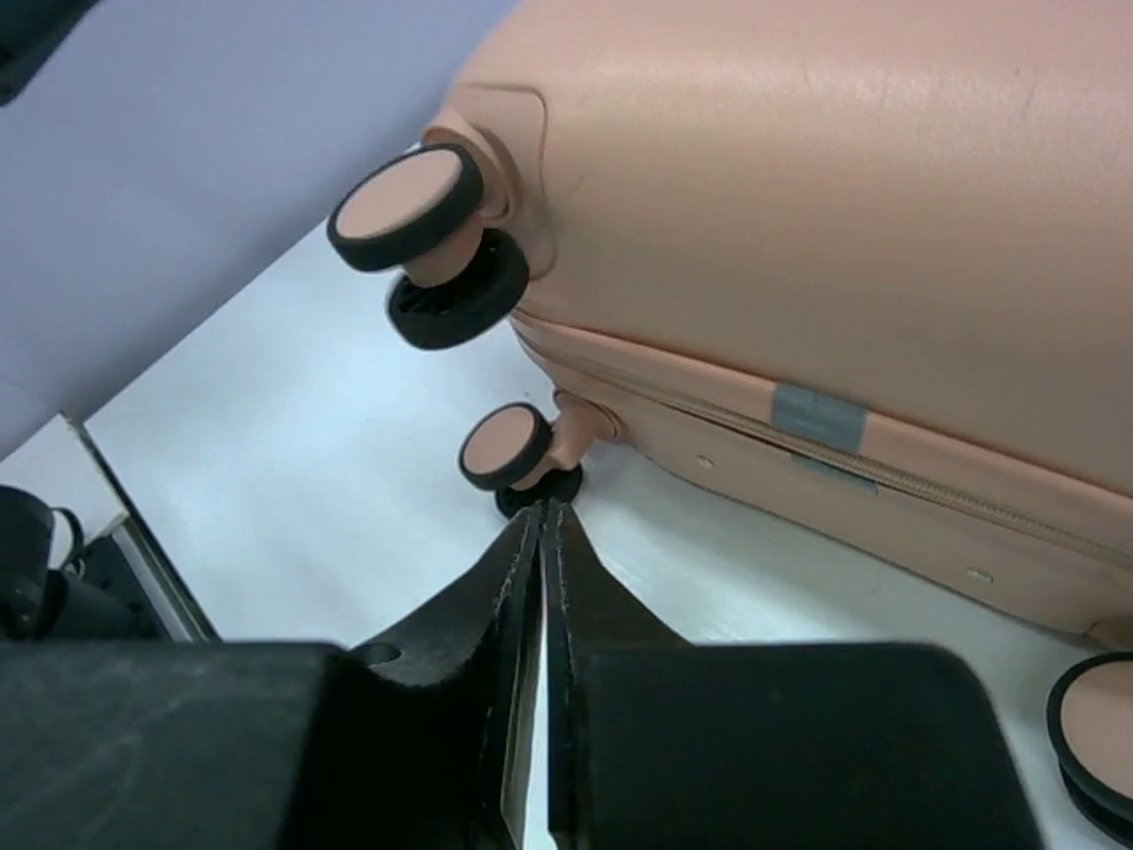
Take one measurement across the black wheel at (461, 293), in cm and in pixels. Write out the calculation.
Actual span: about 5.2 cm
Edges: (397, 329), (524, 259)
Span in pixels = sqrt((524 - 397)^2 + (329 - 259)^2) = 145 px
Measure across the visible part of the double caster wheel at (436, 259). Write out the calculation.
Actual span: about 6.6 cm
Edges: (382, 169), (481, 333)
Span in pixels = sqrt((481 - 382)^2 + (333 - 169)^2) = 192 px
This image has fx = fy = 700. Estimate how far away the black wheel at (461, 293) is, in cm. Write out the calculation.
Distance from the camera = focal length * actual span / span in pixels = 700 * 5.2 / 145 = 25.1 cm
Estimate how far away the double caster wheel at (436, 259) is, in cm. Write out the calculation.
Distance from the camera = focal length * actual span / span in pixels = 700 * 6.6 / 192 = 24.1 cm
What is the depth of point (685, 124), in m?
0.19
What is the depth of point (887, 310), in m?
0.18
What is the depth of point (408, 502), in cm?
43.8
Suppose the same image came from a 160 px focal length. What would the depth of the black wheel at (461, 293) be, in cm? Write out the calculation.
Distance from the camera = focal length * actual span / span in pixels = 160 * 5.2 / 145 = 5.7 cm
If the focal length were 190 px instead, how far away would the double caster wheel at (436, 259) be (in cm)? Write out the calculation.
Distance from the camera = focal length * actual span / span in pixels = 190 * 6.6 / 192 = 6.5 cm
